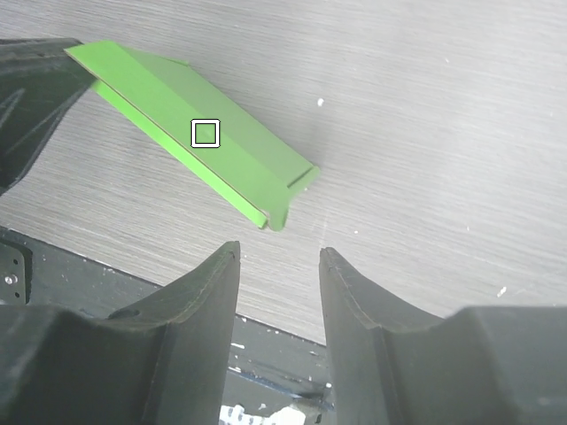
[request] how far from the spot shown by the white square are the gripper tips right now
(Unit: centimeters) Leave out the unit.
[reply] 7.8
